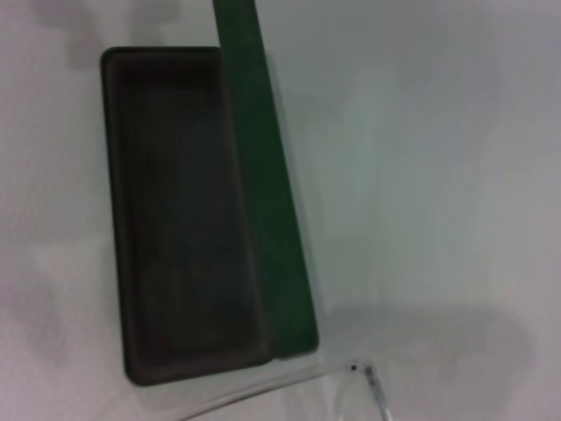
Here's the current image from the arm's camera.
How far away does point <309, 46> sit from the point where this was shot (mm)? 330 millimeters
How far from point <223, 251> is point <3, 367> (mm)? 107 millimeters
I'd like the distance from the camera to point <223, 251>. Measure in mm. 266 millimeters
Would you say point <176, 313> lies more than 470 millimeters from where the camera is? No
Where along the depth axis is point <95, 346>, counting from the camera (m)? 0.242 meters
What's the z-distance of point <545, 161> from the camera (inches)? 13.8 inches
